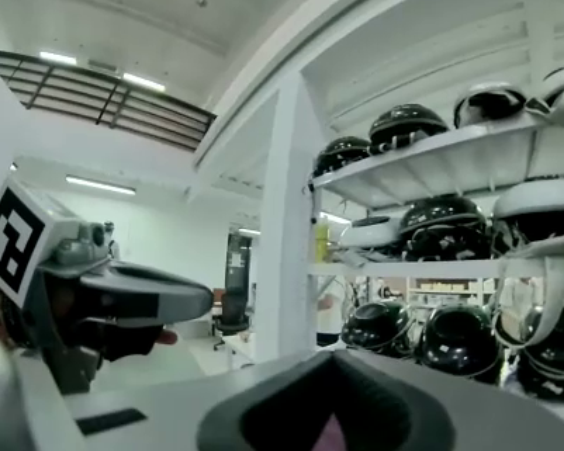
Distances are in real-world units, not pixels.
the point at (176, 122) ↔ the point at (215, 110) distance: 1.79 m
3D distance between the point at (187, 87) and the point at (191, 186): 3.72 m
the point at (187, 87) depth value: 5.21 m
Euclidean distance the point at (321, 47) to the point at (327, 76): 0.19 m
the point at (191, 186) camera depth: 3.37 m
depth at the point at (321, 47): 1.08 m
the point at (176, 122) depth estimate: 3.21 m
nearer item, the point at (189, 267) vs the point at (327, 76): the point at (327, 76)
